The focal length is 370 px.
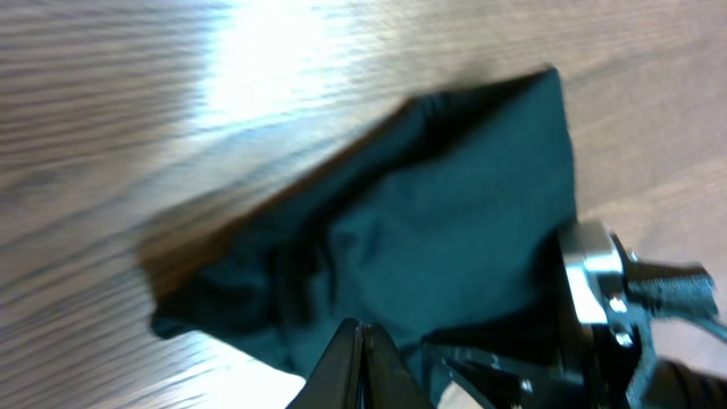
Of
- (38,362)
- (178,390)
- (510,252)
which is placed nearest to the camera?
(38,362)

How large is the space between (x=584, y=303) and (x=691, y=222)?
30.2 centimetres

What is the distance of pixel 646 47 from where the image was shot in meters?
0.268

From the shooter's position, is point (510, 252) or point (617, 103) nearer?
point (510, 252)

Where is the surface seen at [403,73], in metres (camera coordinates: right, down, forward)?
(0.020, -0.070, 0.196)

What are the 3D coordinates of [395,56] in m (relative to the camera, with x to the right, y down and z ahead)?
(0.016, -0.078, 0.192)

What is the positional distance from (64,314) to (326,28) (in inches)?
6.99

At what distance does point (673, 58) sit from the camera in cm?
28.5

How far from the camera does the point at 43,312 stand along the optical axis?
0.162m

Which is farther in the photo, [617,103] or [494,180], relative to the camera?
[617,103]

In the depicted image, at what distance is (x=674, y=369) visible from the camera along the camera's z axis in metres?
0.199

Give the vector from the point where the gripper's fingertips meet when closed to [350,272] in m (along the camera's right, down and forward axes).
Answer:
(-0.007, 0.003, 0.109)

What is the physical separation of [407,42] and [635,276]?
158 millimetres

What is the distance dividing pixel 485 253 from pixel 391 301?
0.216ft

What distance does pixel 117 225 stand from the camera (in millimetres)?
163

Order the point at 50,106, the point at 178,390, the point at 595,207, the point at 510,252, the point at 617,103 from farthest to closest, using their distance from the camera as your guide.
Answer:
the point at 595,207, the point at 617,103, the point at 510,252, the point at 178,390, the point at 50,106

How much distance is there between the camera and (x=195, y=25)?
152 millimetres

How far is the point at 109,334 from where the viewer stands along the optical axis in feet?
0.578

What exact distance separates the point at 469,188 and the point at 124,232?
7.03 inches

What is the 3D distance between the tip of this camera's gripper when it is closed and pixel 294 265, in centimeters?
11.0

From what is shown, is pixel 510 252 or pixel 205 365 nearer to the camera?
pixel 205 365

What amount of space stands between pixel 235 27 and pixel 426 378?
0.239 m

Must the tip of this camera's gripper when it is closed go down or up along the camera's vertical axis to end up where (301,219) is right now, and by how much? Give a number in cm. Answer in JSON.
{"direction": "up", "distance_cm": 2.6}

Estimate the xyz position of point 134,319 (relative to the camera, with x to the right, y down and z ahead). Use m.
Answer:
(-0.113, 0.056, 0.179)

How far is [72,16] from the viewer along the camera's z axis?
135mm

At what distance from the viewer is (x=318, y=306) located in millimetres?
200

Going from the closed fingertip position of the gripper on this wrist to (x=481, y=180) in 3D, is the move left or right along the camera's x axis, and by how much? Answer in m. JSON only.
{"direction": "right", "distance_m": 0.069}
